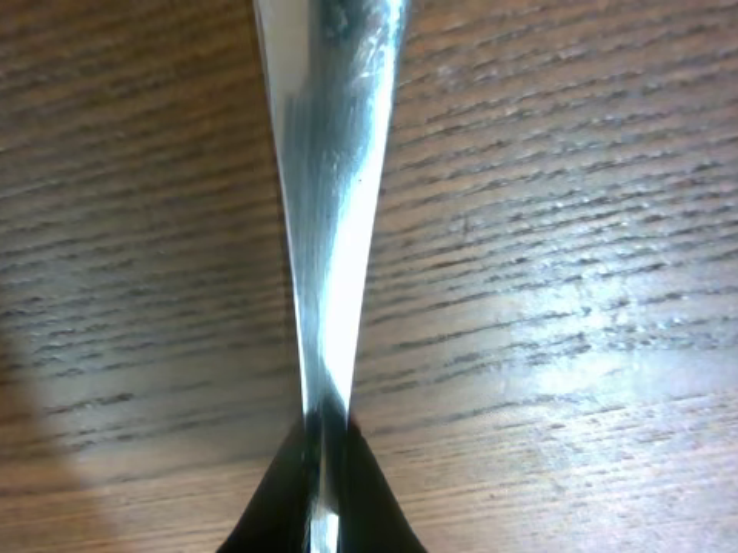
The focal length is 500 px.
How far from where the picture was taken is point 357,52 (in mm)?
61

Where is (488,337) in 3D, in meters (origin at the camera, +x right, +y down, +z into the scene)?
(0.020, 0.010, 0.085)

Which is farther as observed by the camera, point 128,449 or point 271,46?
point 128,449

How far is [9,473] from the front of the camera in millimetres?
93

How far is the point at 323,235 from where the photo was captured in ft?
0.239

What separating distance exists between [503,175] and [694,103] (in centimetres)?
2.6

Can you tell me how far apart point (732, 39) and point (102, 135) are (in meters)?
0.081

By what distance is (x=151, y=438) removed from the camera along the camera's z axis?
9.1 centimetres

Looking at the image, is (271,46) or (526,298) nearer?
(271,46)

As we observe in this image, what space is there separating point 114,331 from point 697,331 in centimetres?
9.6

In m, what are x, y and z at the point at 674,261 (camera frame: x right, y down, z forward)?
(0.047, -0.002, 0.081)

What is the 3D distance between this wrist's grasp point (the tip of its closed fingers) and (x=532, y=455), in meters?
0.041

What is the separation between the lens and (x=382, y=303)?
80 mm

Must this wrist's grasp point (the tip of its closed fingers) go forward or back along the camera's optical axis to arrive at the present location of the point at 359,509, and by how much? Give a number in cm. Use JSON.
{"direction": "back", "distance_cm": 3.0}

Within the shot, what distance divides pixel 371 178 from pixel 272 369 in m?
0.037

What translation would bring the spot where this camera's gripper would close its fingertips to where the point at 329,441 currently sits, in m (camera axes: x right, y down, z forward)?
(0.002, -0.004, -0.001)

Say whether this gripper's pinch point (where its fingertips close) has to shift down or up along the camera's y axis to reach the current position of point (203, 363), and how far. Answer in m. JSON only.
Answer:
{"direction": "up", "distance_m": 0.020}

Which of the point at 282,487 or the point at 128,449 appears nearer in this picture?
the point at 282,487

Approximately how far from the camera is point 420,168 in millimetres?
70

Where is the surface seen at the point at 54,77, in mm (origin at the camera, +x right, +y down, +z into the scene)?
(-40, -26, 60)

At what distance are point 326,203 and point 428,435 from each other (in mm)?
50

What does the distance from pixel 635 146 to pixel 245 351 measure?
0.215 ft

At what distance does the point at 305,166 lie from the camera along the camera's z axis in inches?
2.65

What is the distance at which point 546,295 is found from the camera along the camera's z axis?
0.082 m

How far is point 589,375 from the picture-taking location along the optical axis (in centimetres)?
9.1
